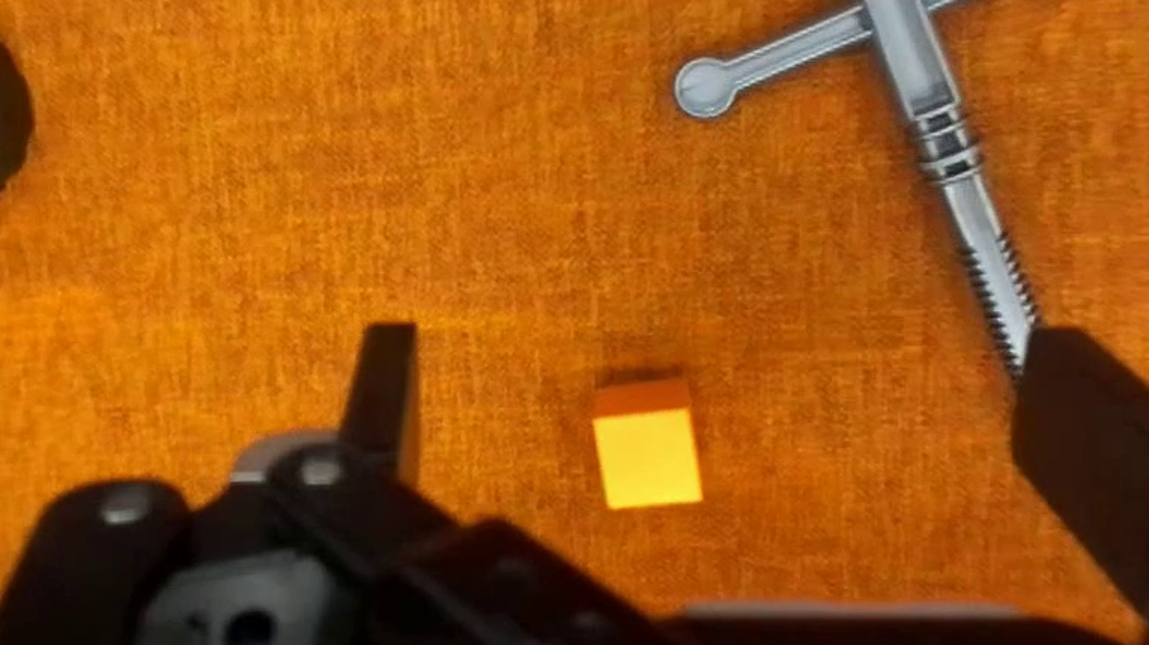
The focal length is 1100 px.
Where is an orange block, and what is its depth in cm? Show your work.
Position in the image: (642, 411)
Opposite edges: (637, 382), (653, 505)
Size in pixels = sqrt((653 - 637)**2 + (505 - 382)**2) = 124 px
Actual size ~ 3.2 cm
Depth = focal length * actual size / size in pixels = 1100 * 3.2 / 124 = 28.4 cm
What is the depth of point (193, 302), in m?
0.32
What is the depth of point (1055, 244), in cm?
28.1
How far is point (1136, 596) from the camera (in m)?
0.13
